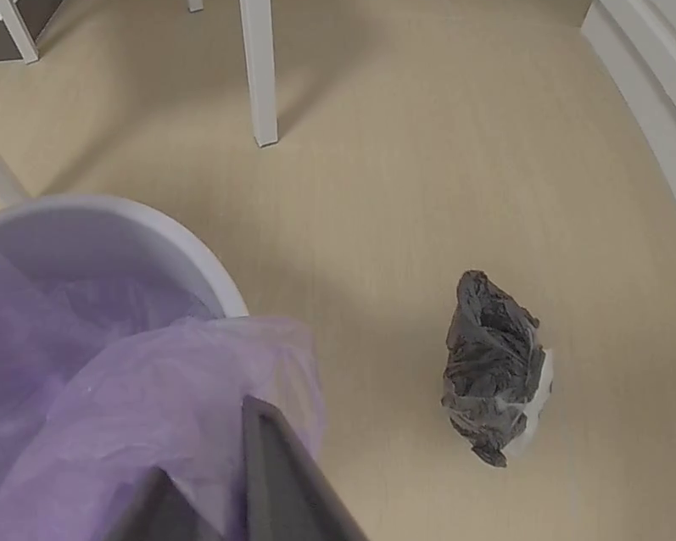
how far behind the surface at column 388, row 225, depth-wise, is the surface at column 381, row 73?
Options: 11.9 inches | 4.5 inches | 7.3 inches
Answer:
4.5 inches
how far behind the surface at column 421, row 287, depth-wise, is the surface at column 282, row 136?
Options: 24.9 inches | 6.0 inches | 12.2 inches | 2.9 inches
Answer:
2.9 inches
Are the camera and the surface at column 608, row 353 less than 30 inches apart?
Options: No | Yes
Answer:
Yes
So how far is the surface at column 282, row 136 from the surface at column 608, row 353?
Options: 3.6 inches | 18.7 inches | 6.2 inches | 10.7 inches
Answer:
18.7 inches
Camera-to-surface at column 558, row 471 range?
Options: 25.8 inches | 16.6 inches
Answer:
16.6 inches
How far off is the surface at column 303, row 240 from whoever took this picture?
Options: 4.8 inches | 9.7 inches | 40.5 inches | 19.8 inches
Answer:
19.8 inches
